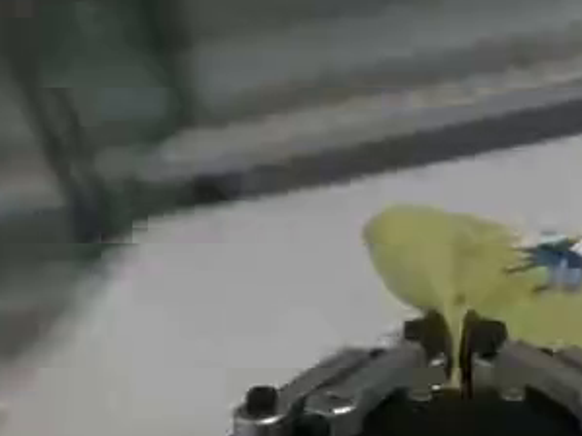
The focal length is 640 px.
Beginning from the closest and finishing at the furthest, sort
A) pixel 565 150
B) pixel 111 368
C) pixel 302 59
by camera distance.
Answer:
pixel 111 368, pixel 565 150, pixel 302 59

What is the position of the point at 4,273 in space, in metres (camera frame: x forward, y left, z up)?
(1.503, 0.591, -0.112)

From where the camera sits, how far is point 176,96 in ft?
4.41

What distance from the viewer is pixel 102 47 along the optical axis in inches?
42.26

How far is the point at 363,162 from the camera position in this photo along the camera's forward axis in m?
1.35

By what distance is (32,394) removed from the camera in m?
0.40

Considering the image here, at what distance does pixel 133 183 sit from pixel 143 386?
0.72 meters

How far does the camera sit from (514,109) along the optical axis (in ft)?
3.10

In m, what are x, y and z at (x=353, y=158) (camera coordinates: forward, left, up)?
(1.347, -0.133, 0.125)

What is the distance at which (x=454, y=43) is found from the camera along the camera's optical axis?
1273 mm

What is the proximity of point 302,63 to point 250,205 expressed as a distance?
2.666ft

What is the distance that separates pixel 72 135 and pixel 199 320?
59.6 cm

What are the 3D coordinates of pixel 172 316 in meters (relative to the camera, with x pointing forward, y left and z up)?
(0.439, 0.073, -0.062)

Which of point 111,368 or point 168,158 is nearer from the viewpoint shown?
point 111,368

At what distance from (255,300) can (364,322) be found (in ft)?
0.28

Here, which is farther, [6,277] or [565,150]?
[6,277]

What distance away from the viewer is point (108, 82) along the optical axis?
1071mm

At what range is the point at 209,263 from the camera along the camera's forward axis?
1.623 feet

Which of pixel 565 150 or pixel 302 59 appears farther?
pixel 302 59

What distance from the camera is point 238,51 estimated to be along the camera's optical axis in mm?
1337

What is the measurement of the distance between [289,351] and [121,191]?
28.48 inches

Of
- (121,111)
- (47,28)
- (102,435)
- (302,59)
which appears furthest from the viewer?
(302,59)

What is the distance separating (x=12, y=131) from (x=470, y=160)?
1.10 meters
